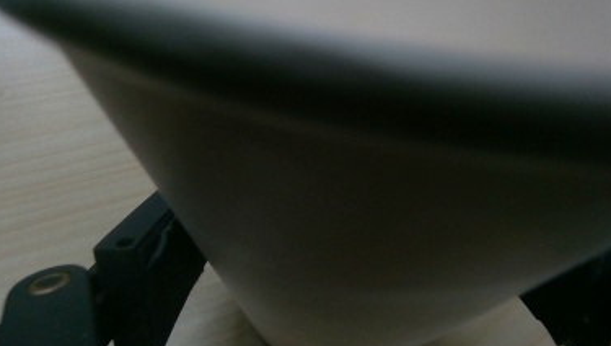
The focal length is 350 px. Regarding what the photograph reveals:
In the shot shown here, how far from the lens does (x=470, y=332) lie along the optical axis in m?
0.113

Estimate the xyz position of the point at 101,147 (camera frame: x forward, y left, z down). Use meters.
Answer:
(0.159, 0.091, -0.011)

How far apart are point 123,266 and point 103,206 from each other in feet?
0.283

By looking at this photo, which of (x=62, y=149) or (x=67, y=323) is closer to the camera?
(x=67, y=323)

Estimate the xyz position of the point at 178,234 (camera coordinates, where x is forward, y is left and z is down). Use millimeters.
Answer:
(76, 27, 13)

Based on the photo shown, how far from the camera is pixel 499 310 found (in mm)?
118

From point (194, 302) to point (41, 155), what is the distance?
0.100 meters

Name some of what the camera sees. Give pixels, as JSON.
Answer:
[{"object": "cup", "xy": [357, 188]}]

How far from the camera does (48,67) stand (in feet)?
0.645

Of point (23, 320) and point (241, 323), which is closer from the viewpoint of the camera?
point (23, 320)

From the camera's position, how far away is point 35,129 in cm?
16.4

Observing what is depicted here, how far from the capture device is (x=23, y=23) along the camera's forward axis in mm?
226

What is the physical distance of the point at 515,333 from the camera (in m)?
0.113

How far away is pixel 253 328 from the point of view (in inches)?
4.38

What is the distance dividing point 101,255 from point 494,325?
0.381 ft

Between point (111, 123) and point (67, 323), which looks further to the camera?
point (111, 123)

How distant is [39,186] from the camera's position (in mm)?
143

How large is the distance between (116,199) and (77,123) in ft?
0.182
